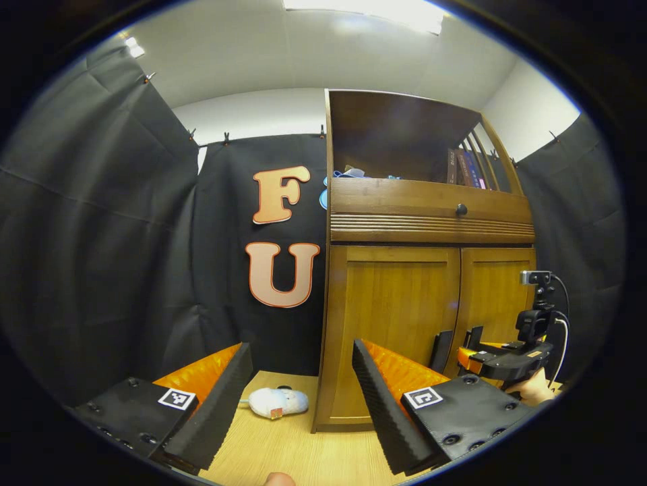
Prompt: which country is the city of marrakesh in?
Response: morocco

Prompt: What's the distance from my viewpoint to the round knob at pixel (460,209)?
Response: about 0.376 m

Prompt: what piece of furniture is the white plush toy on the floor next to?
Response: the wooden cabinet

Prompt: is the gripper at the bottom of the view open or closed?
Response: it's open

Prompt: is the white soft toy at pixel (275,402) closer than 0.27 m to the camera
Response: no

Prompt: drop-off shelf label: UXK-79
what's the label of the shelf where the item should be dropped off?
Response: the drop-off shelf label is UXK-79.

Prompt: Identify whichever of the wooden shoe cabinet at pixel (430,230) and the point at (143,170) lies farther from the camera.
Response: the point at (143,170)

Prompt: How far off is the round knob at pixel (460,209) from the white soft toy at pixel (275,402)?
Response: about 0.698 m

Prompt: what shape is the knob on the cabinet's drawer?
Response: the knob on the drawer is round.

